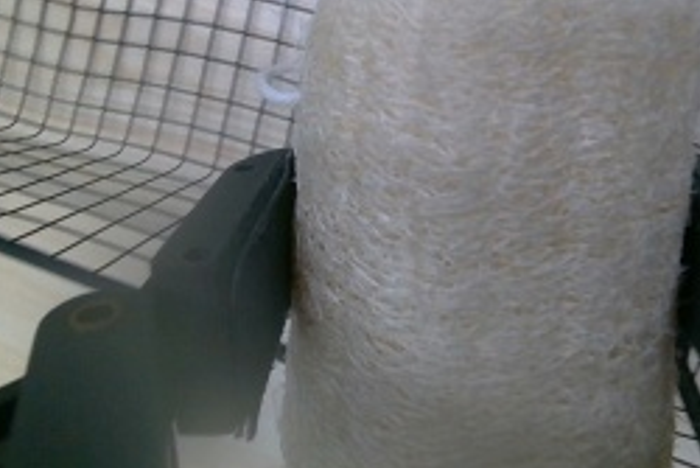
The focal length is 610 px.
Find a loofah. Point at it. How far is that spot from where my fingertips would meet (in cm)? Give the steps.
Where the fingertips would meet: pixel (467, 189), depth ≈ 11.2 cm
Loofah: pixel (499, 85), depth ≈ 7.2 cm
Ahead = object depth − fingertip depth = 7.2 − 11.2 = -4.0 cm
Right of the fingertips ≈ 0.1 cm
Down from the fingertips ≈ -1.5 cm
Total distance = √(ahead² + right² + down²) = √((-4.0)² + 0.1² + (-1.5)²) = 4.3 cm
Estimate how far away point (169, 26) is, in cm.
22.9
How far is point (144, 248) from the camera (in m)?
0.24
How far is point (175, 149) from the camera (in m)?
0.23
